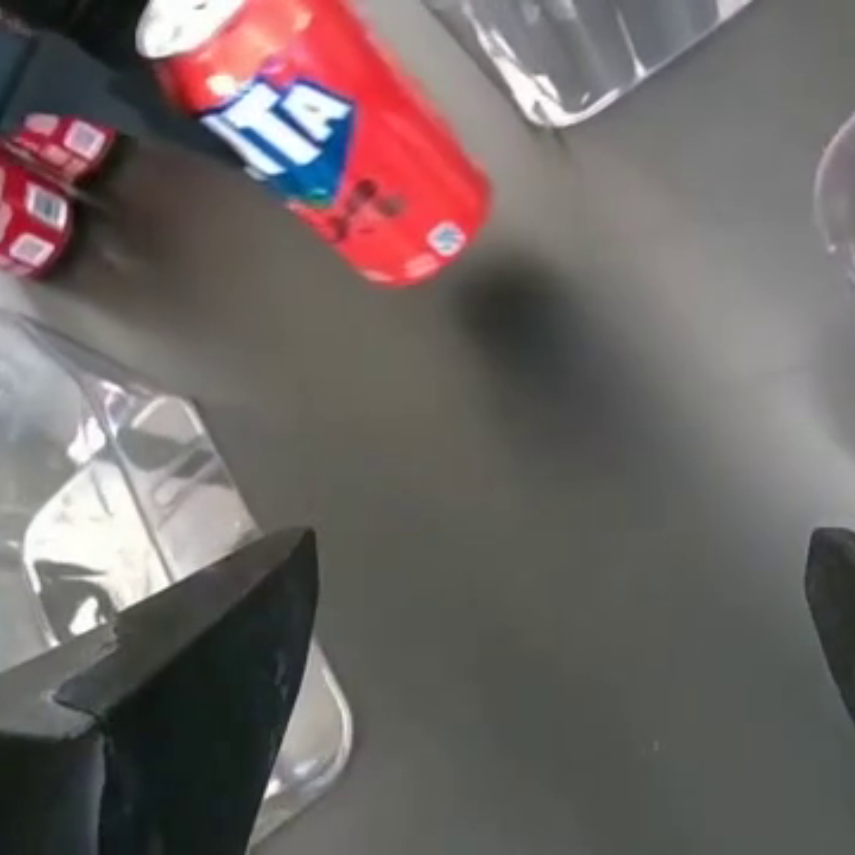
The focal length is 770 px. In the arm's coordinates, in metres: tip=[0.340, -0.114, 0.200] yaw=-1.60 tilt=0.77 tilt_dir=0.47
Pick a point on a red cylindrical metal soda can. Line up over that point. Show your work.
Red cylindrical metal soda can: at (274, 67)
Spot straight below the gripper: (747, 631)
Gap right in the picture ≈ -0.099 m
Gap up in the picture ≈ 0.155 m
Picture right, in the arm's axes = (cos(yaw), sin(yaw)) = (cos(-1.60), sin(-1.60)) = (-0.029, -1.000)
Picture up, in the arm's axes = (-sin(yaw), cos(yaw)) = (1.000, -0.029)
Move = gap right × picture right + gap up × picture up = -0.099 × (-0.029, -1.000) + 0.155 × (1.000, -0.029) = (0.158, 0.095) m
Goal = tip + move = (0.340, -0.114) + (0.158, 0.095) = (0.498, -0.019) m
Distance to move = √(0.158² + 0.095²) = 0.184 m
Lined up before the move (within 0.02 m)? 0.184 ≥ 0.02, so no
